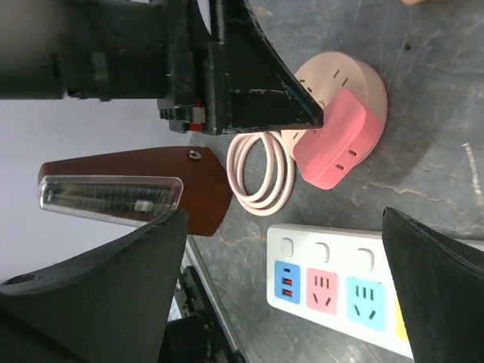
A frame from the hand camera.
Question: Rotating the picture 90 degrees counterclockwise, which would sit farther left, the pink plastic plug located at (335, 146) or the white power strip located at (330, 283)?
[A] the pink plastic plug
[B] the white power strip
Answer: [A] the pink plastic plug

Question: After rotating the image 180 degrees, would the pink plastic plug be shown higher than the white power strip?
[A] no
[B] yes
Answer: [A] no

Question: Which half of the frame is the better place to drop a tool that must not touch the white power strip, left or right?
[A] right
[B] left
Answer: [B] left

